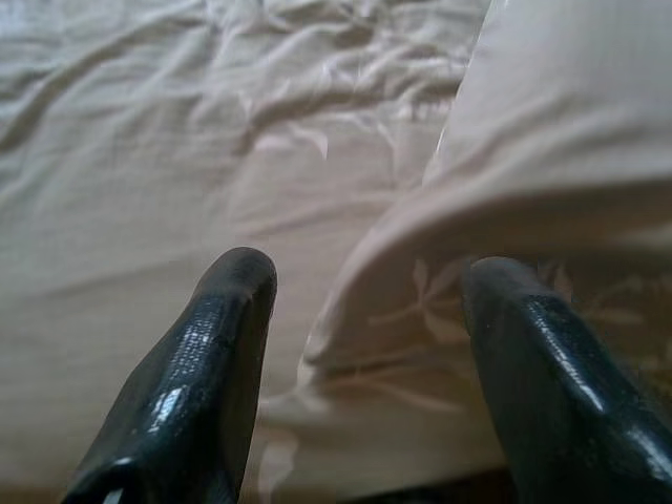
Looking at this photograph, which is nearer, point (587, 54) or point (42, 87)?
point (587, 54)

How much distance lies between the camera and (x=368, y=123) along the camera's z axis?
333 millimetres

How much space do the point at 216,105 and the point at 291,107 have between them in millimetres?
58

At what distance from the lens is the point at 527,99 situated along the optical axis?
8.65 inches

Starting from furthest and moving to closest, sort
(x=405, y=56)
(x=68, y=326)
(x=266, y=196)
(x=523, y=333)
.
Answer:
1. (x=405, y=56)
2. (x=266, y=196)
3. (x=68, y=326)
4. (x=523, y=333)

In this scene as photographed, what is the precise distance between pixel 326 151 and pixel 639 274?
21.1cm

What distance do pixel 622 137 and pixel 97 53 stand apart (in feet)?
1.249

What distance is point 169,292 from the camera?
0.860 feet

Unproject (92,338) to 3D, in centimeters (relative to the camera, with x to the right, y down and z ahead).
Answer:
(-14.2, 5.0, 24.9)

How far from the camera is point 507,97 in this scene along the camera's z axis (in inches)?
8.98

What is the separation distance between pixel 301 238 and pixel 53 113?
215 mm

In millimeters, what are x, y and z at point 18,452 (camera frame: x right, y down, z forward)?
(-168, 106, 226)

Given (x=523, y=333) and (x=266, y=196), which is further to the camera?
(x=266, y=196)

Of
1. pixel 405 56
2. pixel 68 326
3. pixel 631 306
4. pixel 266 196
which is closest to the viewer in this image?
pixel 631 306

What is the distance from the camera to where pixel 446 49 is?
1.230 feet

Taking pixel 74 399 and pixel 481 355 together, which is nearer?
pixel 481 355

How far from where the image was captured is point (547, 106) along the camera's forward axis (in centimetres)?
21.3

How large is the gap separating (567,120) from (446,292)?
10.6 cm

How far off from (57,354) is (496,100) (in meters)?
0.286

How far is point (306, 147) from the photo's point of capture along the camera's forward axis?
0.319m

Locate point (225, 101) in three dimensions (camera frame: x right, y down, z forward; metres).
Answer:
(-0.087, -0.118, 0.333)

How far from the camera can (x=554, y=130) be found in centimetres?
20.4

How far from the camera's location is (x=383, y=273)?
22.8 centimetres
